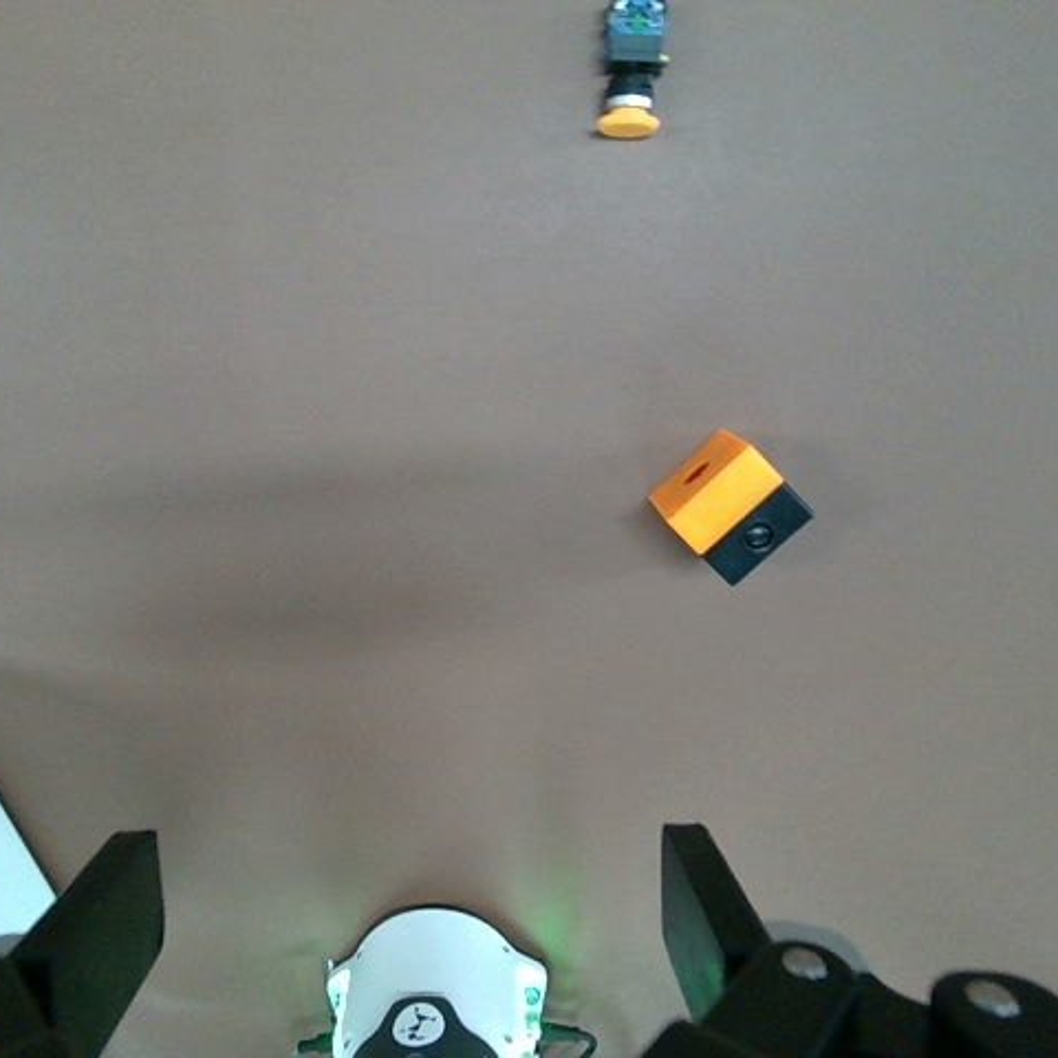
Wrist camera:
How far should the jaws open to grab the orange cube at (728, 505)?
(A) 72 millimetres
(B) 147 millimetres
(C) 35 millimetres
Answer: A
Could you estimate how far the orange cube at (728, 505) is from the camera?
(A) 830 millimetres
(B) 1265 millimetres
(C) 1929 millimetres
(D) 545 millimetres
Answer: D
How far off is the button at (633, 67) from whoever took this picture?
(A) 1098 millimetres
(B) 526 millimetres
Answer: B
